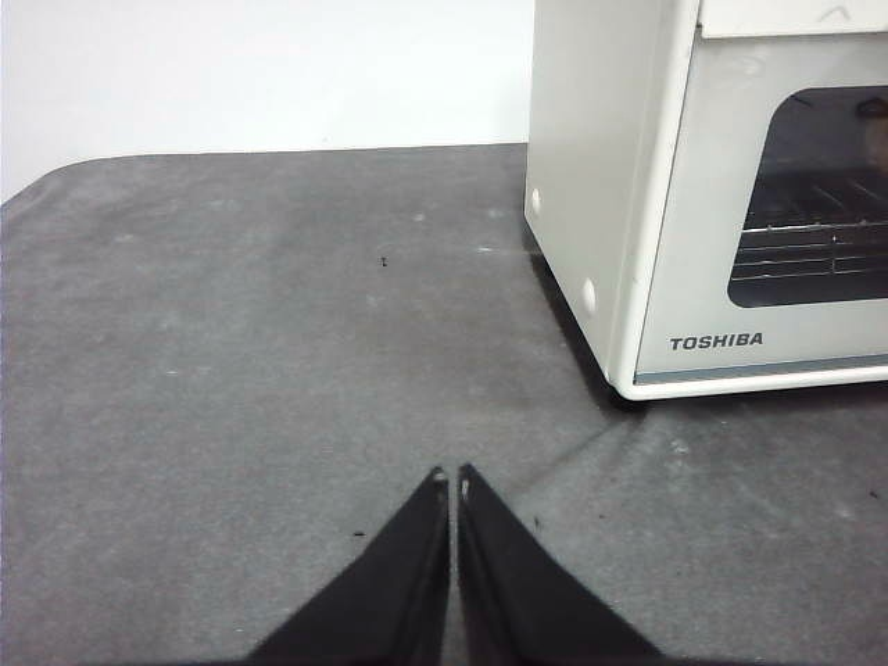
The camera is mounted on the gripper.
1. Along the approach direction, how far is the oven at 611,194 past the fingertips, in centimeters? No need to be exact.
Estimated 16 cm.
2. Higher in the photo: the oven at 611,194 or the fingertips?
The oven at 611,194 is higher in the photo.
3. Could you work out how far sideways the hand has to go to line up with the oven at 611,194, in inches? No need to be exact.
For the oven at 611,194: 3 in right.
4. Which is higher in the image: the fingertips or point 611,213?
In the image, point 611,213 appears higher than the fingertips.
